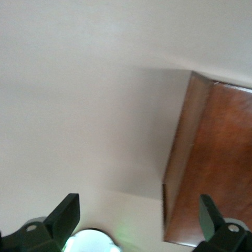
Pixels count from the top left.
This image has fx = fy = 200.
In a straight line, how far is the box near (244, 168) from the fingertips? [inches] Format: JSON Answer: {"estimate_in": 10.4}
